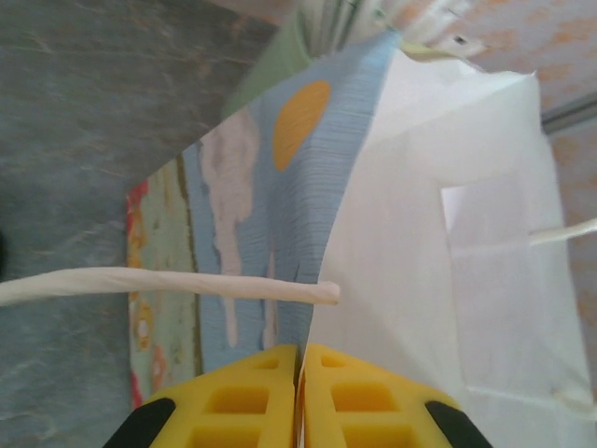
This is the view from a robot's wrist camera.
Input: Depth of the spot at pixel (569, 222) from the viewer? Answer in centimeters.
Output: 65.4
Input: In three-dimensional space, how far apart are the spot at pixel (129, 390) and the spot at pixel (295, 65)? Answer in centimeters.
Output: 28.3
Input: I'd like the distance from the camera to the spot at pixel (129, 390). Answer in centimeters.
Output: 29.6
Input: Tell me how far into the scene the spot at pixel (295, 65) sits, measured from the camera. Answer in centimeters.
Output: 25.4
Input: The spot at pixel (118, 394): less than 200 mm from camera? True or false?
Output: False
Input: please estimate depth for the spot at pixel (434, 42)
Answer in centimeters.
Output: 48.4
